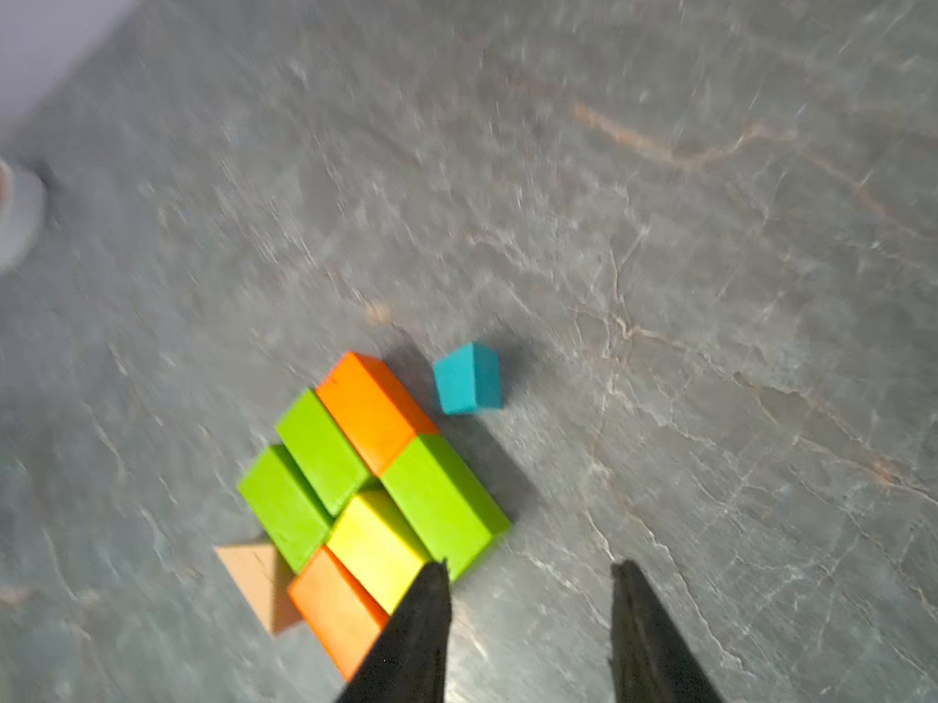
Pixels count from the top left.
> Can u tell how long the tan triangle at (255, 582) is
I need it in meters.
0.049 m
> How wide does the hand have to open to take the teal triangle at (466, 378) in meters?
0.036 m
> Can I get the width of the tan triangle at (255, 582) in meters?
0.028 m
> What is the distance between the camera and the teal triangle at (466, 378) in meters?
0.240 m
